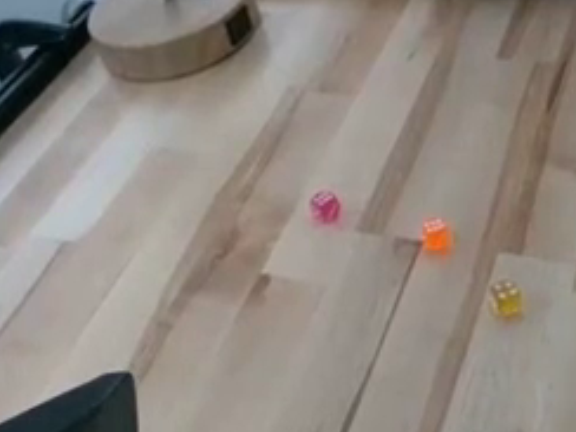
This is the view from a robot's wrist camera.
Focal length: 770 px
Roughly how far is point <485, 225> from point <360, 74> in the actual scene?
around 7.3 in
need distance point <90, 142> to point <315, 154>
around 7.1 in
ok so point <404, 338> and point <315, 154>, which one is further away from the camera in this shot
point <315, 154>
